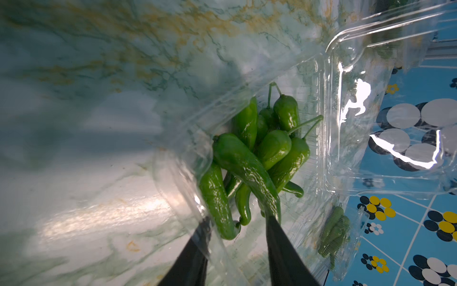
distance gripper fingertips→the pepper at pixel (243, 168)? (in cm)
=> Close to 3.5 cm.
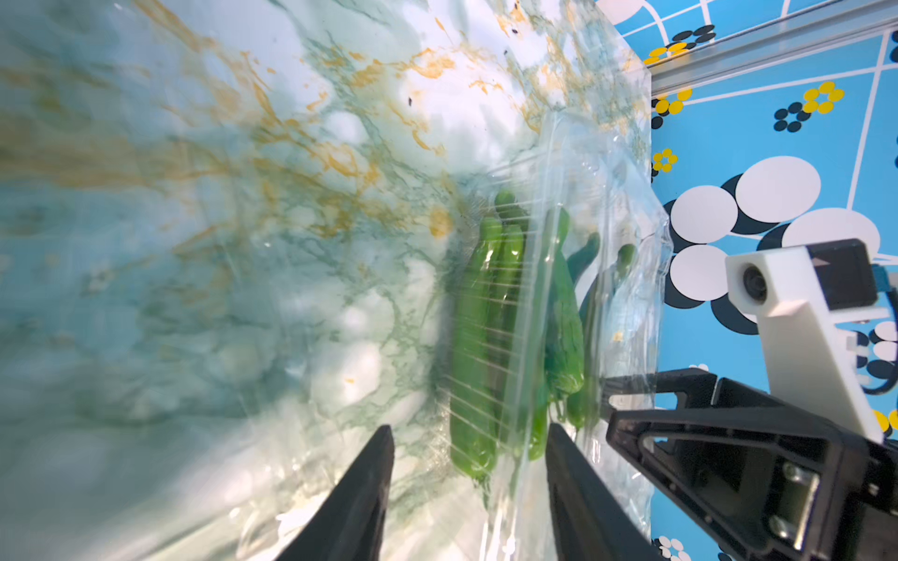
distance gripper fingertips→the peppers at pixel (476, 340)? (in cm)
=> Close to 5.5 cm.
